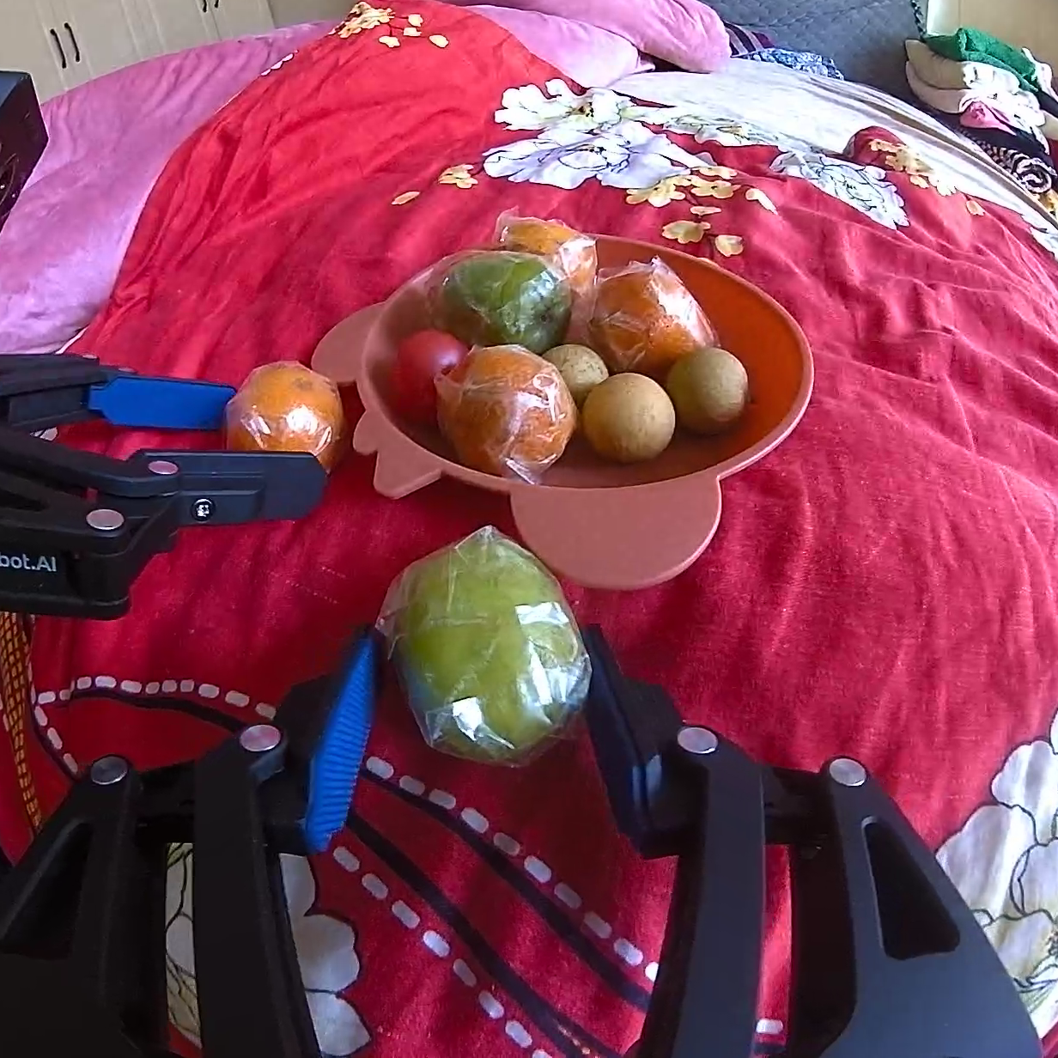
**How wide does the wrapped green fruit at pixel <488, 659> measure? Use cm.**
3.7

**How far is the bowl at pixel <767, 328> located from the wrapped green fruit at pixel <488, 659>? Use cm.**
13.6

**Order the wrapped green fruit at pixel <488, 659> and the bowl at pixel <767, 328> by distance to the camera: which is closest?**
wrapped green fruit

